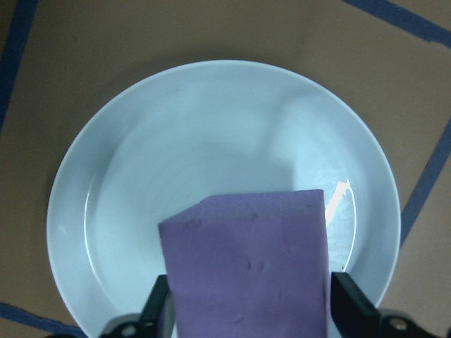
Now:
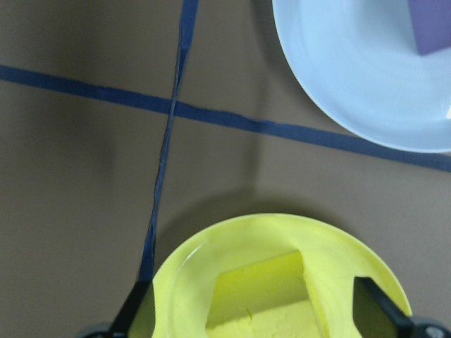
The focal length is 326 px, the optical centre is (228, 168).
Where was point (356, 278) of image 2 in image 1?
on the gripper
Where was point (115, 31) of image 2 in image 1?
out of view
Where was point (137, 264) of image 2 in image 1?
out of view
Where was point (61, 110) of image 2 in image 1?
out of view
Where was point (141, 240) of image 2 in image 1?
out of view
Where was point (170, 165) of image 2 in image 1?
out of view
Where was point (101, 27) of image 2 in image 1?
out of view
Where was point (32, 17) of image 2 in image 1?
out of view
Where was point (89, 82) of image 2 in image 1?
out of view
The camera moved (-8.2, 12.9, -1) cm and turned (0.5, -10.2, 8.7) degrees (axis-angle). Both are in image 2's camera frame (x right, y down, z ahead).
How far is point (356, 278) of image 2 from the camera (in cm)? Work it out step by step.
Match in image 1: it moves with the camera, so can't triangulate
Estimated depth ≈ 14.2 cm
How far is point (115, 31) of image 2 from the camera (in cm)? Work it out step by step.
Match in image 1: out of view, so can't triangulate
Estimated depth ≈ 22.0 cm
